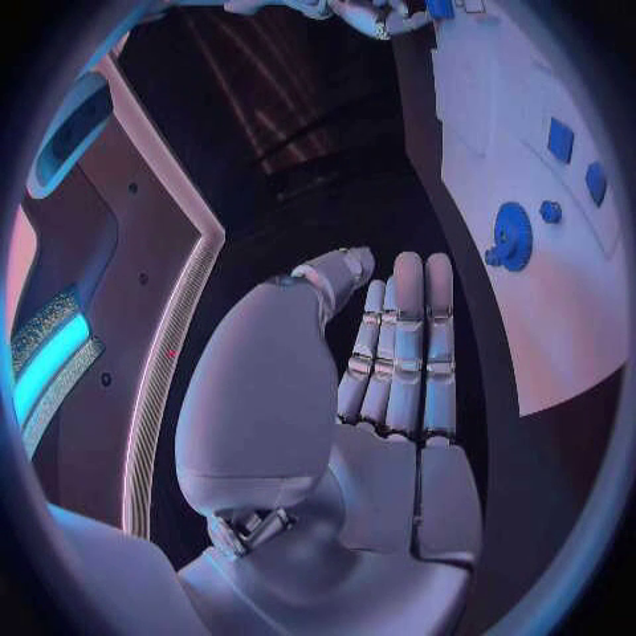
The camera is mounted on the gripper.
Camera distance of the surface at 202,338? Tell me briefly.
Roughly 1092 mm from the viewpoint.
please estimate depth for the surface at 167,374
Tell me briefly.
Roughly 1062 mm from the viewpoint.
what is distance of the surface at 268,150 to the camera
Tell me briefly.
I'd say 1086 mm.
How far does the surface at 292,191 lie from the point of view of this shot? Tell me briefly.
Close to 1283 mm.
